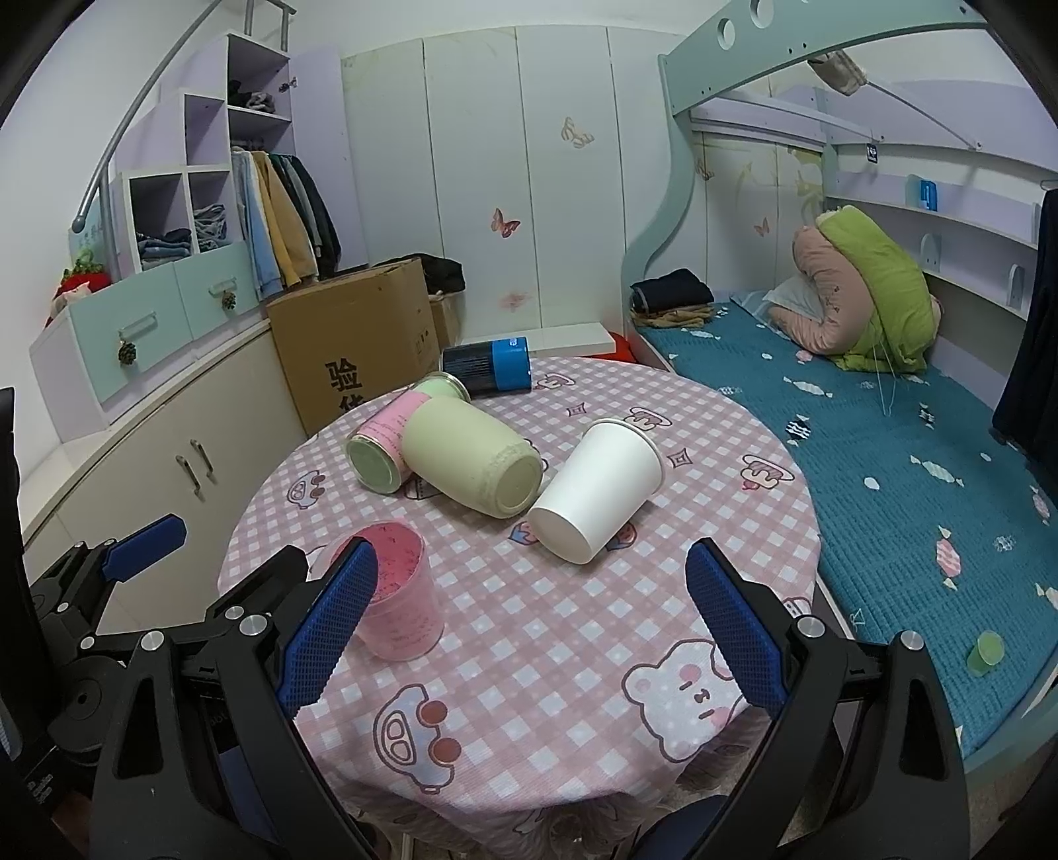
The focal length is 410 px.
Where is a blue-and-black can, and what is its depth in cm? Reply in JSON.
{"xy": [494, 365], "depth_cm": 49.2}
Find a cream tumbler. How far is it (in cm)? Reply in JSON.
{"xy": [453, 446], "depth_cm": 30.6}
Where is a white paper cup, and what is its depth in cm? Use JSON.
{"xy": [615, 470], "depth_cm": 26.7}
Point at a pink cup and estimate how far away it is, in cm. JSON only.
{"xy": [402, 622], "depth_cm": 19.4}
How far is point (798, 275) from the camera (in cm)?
127.9
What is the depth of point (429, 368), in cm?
125.7
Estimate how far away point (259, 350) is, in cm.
100.8
